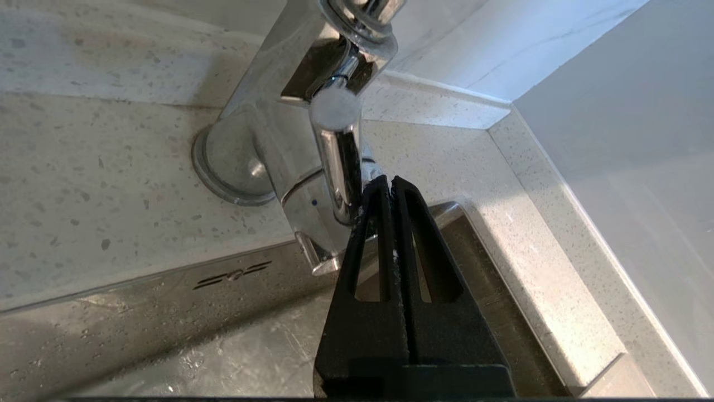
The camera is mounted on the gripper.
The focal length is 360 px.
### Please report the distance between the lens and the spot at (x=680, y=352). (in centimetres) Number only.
42.2

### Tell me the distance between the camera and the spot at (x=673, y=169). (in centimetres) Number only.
40.5

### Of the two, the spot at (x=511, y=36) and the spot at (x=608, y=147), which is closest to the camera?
spot at (x=511, y=36)

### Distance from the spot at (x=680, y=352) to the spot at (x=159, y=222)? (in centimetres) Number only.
56.3

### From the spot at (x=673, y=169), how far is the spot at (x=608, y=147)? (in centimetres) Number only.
6.7

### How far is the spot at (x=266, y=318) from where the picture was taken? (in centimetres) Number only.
40.6

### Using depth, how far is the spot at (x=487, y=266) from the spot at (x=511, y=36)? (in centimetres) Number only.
23.6

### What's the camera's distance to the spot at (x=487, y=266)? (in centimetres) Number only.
39.7

